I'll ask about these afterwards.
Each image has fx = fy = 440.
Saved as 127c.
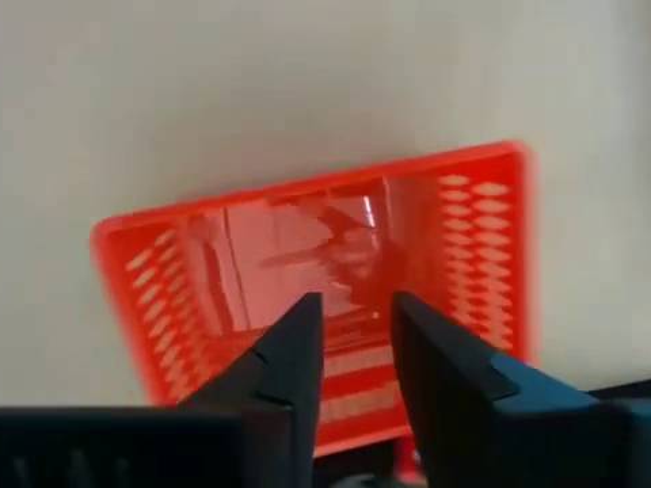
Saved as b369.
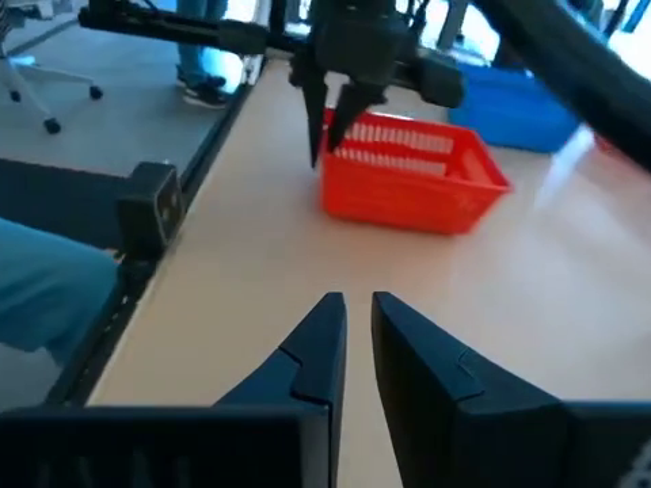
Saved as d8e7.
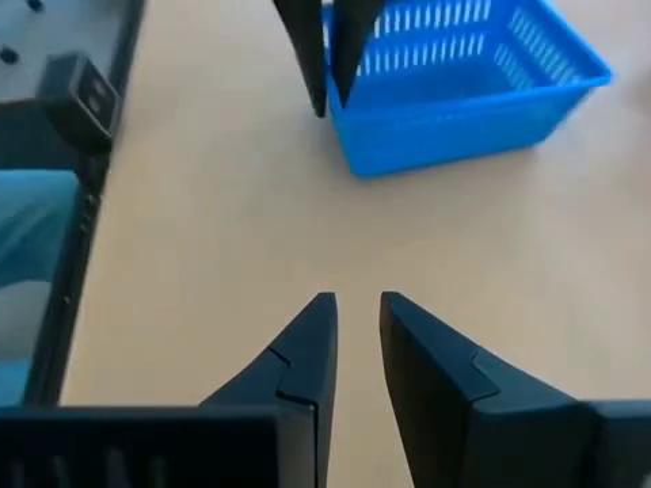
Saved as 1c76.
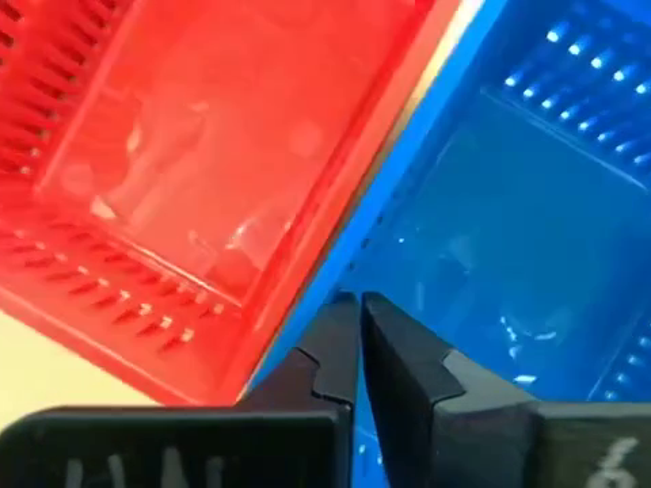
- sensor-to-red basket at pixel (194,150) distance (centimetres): 20.5
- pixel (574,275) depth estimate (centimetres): 19.9
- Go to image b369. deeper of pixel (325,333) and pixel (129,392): pixel (129,392)
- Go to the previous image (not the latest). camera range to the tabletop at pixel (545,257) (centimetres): 24.1
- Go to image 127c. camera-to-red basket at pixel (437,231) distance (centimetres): 21.2
